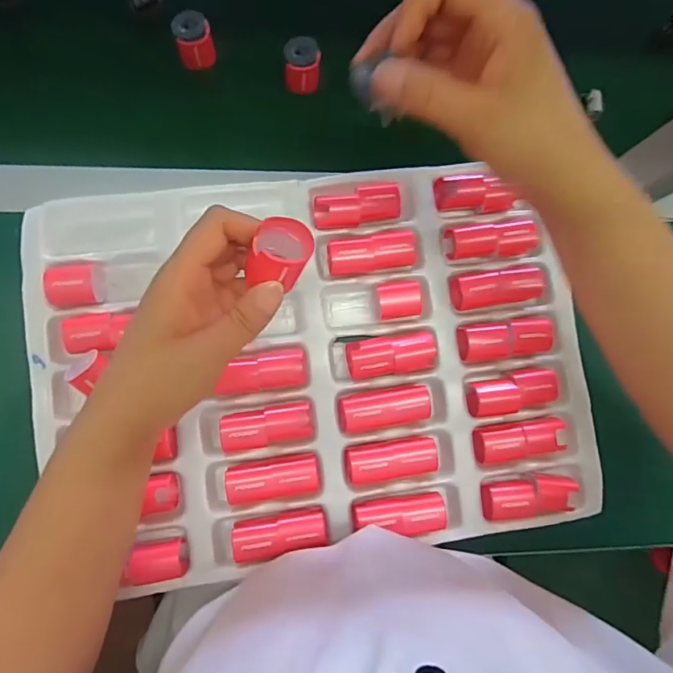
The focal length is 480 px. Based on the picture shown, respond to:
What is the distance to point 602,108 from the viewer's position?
1.488 ft

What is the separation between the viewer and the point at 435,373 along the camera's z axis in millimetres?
412

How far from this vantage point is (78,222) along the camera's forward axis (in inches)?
15.66

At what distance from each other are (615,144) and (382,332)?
0.288m

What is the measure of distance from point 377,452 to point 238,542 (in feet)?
0.417

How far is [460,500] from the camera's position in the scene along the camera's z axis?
40.4 cm

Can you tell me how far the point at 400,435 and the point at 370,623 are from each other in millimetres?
177

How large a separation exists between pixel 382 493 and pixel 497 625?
0.164 meters

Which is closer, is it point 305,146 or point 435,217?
point 435,217

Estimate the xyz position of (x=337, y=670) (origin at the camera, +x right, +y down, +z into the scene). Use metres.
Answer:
(0.001, 0.153, 0.221)

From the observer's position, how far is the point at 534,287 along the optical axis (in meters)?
0.415

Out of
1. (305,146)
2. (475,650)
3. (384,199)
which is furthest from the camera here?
(305,146)

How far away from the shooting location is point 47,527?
0.261 m

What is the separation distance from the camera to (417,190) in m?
0.425

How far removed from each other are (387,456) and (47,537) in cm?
23.3

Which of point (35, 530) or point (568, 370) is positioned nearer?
point (35, 530)

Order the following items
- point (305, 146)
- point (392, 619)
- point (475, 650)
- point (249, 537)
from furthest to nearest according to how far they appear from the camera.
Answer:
point (305, 146)
point (249, 537)
point (392, 619)
point (475, 650)

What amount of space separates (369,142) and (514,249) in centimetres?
62.6

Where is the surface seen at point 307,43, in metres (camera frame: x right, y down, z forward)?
(-0.025, -0.253, 0.415)

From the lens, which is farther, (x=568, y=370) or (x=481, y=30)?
(x=568, y=370)

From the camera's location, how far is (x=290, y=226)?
25.6cm

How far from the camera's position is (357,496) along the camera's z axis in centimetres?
39.5

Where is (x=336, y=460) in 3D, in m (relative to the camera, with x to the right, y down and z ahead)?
(0.000, 0.101, 0.393)
